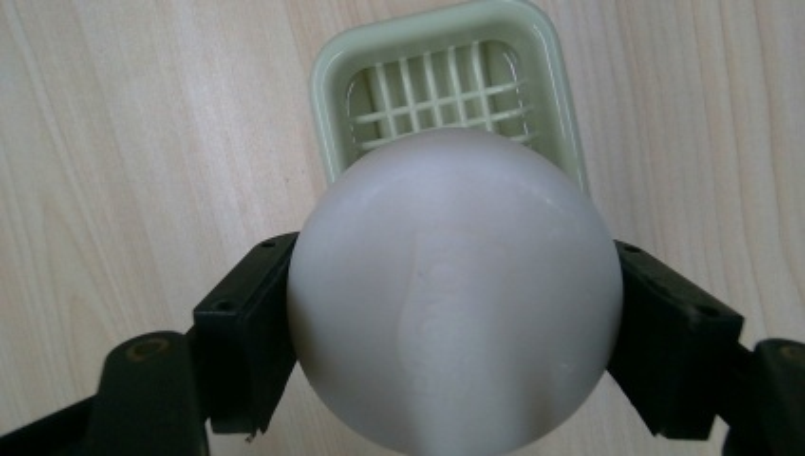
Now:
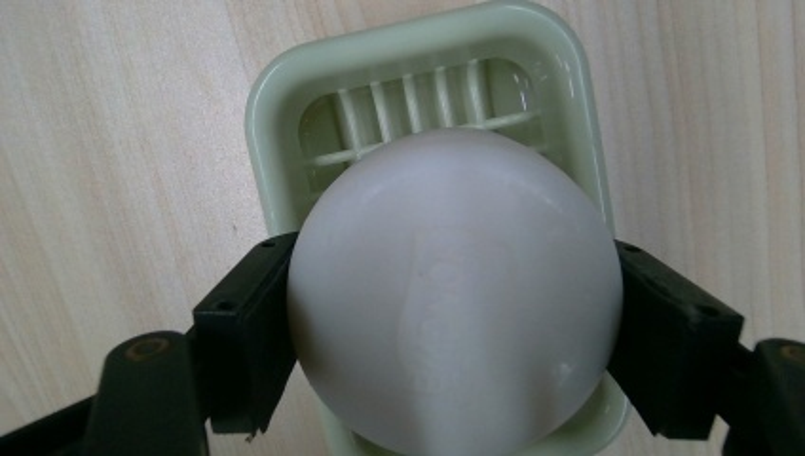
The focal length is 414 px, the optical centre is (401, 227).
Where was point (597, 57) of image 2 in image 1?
[571, 44]
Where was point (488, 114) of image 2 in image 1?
[487, 84]
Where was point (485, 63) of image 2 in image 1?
[484, 43]
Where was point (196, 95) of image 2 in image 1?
[261, 76]
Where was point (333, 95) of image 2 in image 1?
[370, 68]
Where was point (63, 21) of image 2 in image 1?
[163, 21]
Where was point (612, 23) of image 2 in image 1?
[581, 18]
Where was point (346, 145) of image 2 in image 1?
[377, 107]
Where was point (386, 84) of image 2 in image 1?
[410, 60]
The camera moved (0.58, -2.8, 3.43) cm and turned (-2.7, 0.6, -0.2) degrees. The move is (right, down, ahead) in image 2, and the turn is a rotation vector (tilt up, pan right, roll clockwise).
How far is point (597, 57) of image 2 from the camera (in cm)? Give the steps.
Match in image 1: (571, 44)
Lens distortion: small
Without the rotation = (571, 44) rotated by (2.7, -0.6, 0.2) degrees = (570, 22)
Disparity in y = 22 - 57 = -35 px
Pixels from centre = 22 - 227 = -205 px
Depth = (focal length * move down - pixels from centre * move ahead) / disparity = (414 * (-2.8) - (-205) * 3.43) / (-35) = (-1159.2 - (-703.15)) / (-35) = -456.05 / (-35) = 13.0 cm
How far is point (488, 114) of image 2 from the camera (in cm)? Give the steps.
Match in image 1: (487, 84)
Lens distortion: small
Without the rotation = (487, 84) rotated by (2.7, -0.6, 0.2) degrees = (485, 62)
Disparity in y = 62 - 114 = -52 px
Pixels from centre = 62 - 227 = -165 px
Depth = (focal length * move down - pixels from centre * move ahead) / disparity = (414 * (-2.8) - (-165) * 3.43) / (-52) = (-1159.2 - (-565.95)) / (-52) = -593.25 / (-52) = 11.4 cm
